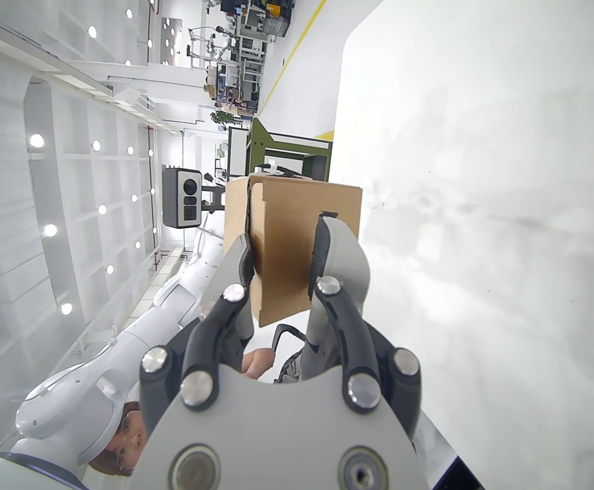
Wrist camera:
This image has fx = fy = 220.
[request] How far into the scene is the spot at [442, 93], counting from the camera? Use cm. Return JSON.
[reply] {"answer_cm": 25.4}
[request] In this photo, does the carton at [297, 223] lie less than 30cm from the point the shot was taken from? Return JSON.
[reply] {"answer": true}
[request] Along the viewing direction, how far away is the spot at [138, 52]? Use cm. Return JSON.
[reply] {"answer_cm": 486.9}
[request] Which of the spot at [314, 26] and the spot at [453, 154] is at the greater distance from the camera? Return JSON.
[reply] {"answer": "spot at [314, 26]"}
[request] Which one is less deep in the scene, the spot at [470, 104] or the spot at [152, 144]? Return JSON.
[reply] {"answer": "spot at [470, 104]"}
